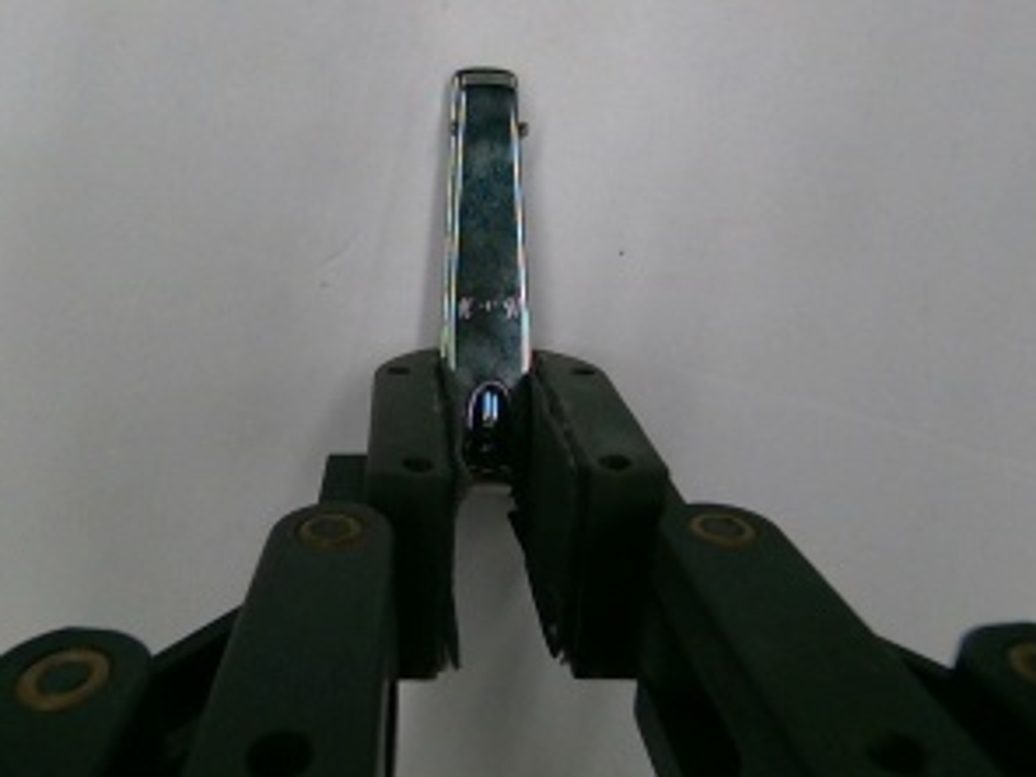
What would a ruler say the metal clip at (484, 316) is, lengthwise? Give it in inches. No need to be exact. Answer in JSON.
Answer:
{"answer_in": 2}
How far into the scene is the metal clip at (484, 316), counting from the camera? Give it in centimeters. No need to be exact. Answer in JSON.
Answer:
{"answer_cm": 10}
